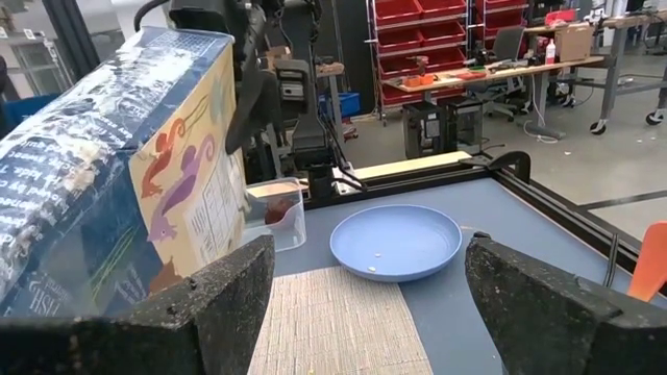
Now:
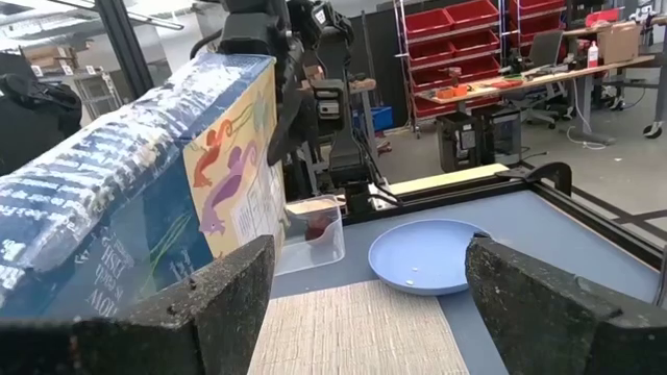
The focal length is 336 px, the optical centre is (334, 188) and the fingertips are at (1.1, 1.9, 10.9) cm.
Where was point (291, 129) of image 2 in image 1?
[252, 112]
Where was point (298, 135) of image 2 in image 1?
[259, 118]
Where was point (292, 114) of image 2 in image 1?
[253, 96]
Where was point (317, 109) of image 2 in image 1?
[279, 91]
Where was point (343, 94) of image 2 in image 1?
[308, 75]
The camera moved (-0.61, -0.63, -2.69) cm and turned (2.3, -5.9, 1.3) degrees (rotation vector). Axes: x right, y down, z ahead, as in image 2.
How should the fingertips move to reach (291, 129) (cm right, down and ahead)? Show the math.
Match in image 1: (252, 112)
Lens distortion: small
With the camera's turn undone = (252, 112) rotated by (-2.3, 5.9, -1.3) degrees = (287, 129)
Parallax in x = 287 - 291 = -4 px, too small to triangulate
Depth: about 32.2 cm
Right of the camera = (x - centre x) * depth / focal length = (291 - 334) * 32.2 / 336 = -4.1 cm
Down from the camera = (y - centre y) * depth / focal length = (129 - 188) * 32.2 / 336 = -5.7 cm
Offset = (right, down, depth) - fingertips = (-4.1, -5.7, 32.2) - (1.1, 1.9, 10.9) = (-5.2, -7.6, 21.3) cm
Would closing now pinch that exact spot? no
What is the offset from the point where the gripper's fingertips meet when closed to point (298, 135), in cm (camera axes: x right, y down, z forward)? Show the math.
Match in image 1: (259, 118)
Lens distortion: small
With the camera's turn undone = (259, 118) rotated by (-2.3, 5.9, -1.3) degrees = (294, 134)
Parallax in x = 294 - 298 = -4 px, too small to triangulate
Depth: about 34.0 cm
Right of the camera = (x - centre x) * depth / focal length = (298 - 334) * 34.0 / 336 = -3.6 cm
Down from the camera = (y - centre y) * depth / focal length = (135 - 188) * 34.0 / 336 = -5.4 cm
Offset = (right, down, depth) - fingertips = (-3.6, -5.4, 34.0) - (1.1, 1.9, 10.9) = (-4.7, -7.3, 23.1) cm
Would closing now pinch that exact spot? no
